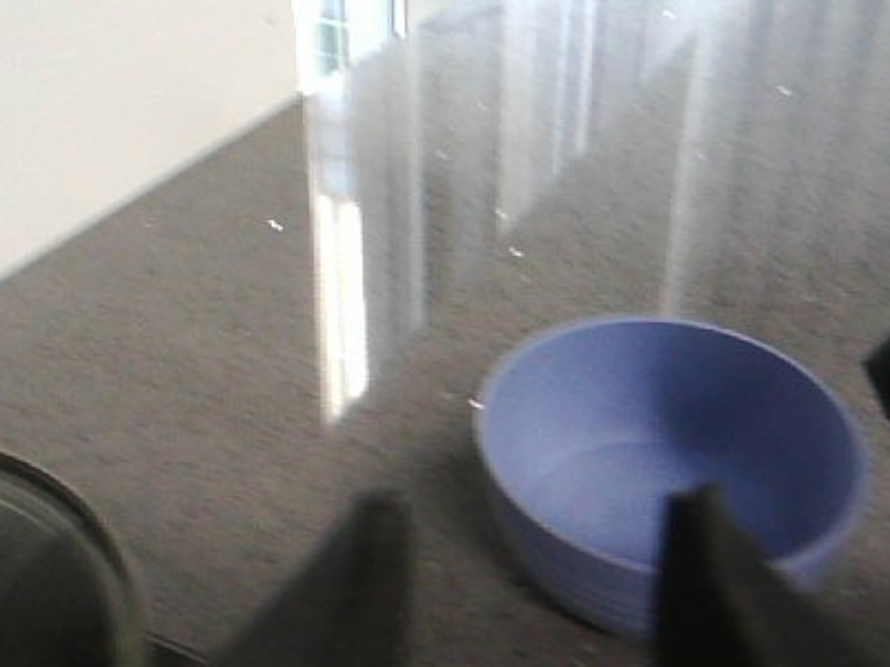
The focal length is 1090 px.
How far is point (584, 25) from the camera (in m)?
0.993
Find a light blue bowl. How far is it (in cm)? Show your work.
Pixel: (610, 414)
Opposite edges: (494, 511), (845, 412)
Size in the image = √((845 − 494)² + (511 − 412)²) = 365 px
True size ≈ 14.7 cm
Distance from the camera = focal length × true size ÷ size in the image = 1090 × 14.7 ÷ 365 = 43.9 cm
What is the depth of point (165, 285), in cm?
59.8
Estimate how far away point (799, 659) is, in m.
0.090
